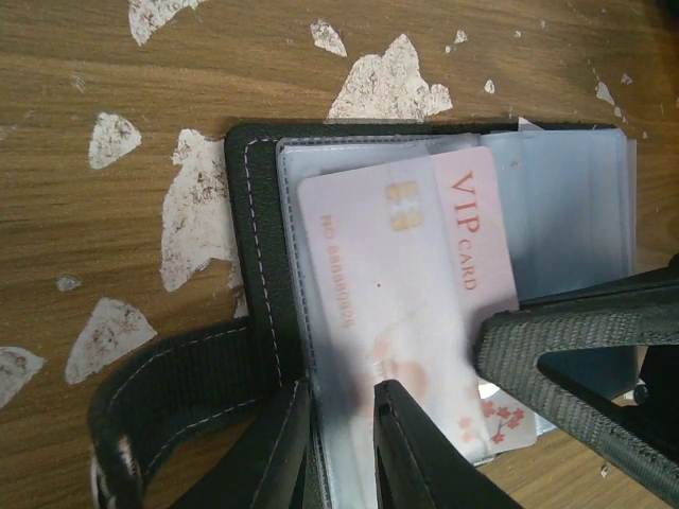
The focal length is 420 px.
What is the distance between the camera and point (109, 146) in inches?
3.15

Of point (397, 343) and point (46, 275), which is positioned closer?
point (46, 275)

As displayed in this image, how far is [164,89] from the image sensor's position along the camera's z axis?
8.5cm

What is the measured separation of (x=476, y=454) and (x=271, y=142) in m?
0.101

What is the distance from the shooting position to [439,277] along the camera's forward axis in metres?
0.109

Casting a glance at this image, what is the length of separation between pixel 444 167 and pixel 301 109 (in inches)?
1.56

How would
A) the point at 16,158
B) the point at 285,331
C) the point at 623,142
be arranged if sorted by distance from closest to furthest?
the point at 16,158, the point at 285,331, the point at 623,142

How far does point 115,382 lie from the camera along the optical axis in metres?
0.080

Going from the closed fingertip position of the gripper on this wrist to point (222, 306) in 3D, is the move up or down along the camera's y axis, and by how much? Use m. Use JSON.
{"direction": "up", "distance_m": 0.024}

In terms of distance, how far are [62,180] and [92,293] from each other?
22mm

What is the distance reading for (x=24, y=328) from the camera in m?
0.074

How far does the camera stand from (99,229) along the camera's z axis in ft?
0.261

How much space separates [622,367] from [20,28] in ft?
0.632

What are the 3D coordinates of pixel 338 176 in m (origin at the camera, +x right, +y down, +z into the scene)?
(0.000, -0.019, 0.096)

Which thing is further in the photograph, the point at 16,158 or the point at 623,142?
the point at 623,142

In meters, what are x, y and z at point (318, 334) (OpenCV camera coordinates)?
(-0.004, 0.017, 0.096)

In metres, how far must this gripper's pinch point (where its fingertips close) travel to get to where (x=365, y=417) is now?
0.010

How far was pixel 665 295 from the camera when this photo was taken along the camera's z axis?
10.0 cm

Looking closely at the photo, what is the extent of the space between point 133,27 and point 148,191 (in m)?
0.033

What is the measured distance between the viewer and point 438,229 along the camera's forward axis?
10.9 centimetres

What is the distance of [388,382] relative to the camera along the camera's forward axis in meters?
0.090

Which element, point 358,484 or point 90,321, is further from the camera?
point 358,484

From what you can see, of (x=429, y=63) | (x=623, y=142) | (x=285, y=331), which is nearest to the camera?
(x=285, y=331)

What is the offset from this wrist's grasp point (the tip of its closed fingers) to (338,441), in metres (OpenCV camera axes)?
(-0.001, 0.010, 0.004)

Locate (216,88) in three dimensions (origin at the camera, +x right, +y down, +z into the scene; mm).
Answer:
(-26, -37, 90)

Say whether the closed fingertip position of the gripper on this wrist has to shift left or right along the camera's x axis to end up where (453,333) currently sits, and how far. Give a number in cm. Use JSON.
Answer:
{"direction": "right", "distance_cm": 3.0}

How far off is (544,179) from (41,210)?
132 millimetres
